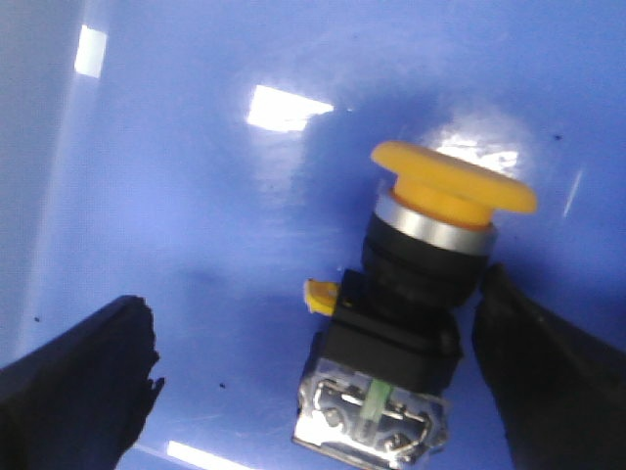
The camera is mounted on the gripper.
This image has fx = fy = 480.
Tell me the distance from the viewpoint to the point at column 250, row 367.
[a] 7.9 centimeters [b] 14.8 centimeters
[b]
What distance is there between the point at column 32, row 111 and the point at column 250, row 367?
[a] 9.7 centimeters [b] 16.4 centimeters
[a]
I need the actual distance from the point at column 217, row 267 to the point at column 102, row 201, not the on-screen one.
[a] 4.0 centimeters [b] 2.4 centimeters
[a]
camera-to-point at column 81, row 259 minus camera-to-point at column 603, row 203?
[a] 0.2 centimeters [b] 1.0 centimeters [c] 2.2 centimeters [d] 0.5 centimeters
[c]
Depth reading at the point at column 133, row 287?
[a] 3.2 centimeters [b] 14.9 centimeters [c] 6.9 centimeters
[b]
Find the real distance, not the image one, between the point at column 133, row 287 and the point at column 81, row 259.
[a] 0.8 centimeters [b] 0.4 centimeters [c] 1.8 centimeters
[c]
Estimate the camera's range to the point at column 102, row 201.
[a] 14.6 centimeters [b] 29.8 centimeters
[a]
